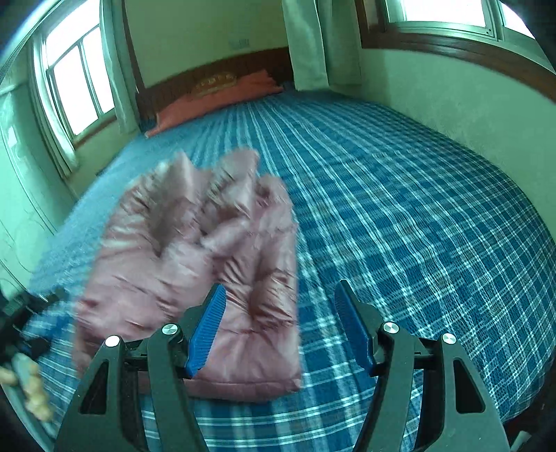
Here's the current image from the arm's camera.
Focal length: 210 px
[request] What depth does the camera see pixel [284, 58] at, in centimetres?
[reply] Pixel [284, 58] sits about 135.0 centimetres away.
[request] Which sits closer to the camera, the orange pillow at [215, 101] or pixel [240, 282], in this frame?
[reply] The nearer one is pixel [240, 282].
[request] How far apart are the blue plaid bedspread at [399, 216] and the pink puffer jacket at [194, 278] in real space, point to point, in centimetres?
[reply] approx 28.2 centimetres
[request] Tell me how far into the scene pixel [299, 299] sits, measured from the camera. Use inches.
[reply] 8.9 inches from the camera.
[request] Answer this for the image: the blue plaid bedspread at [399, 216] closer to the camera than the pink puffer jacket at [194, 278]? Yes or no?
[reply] No
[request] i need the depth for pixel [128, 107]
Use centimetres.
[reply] Roughly 122.3 centimetres.
